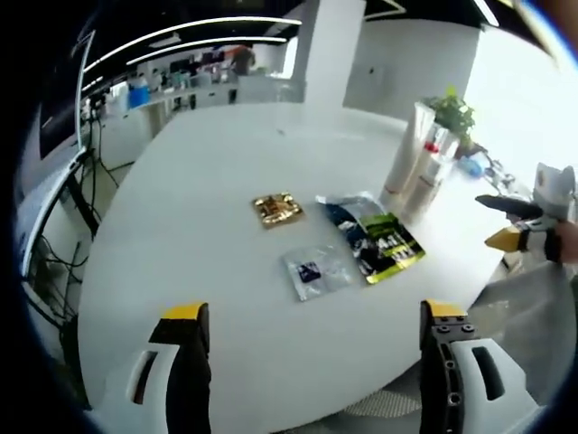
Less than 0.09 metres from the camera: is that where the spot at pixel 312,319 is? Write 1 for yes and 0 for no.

0

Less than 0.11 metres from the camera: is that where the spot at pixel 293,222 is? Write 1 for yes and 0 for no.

0

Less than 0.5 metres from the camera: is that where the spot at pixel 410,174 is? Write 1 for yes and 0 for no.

1

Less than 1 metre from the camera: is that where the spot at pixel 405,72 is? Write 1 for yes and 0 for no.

0

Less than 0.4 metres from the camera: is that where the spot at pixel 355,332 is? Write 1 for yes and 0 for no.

1

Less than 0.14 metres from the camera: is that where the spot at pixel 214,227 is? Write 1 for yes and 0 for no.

0

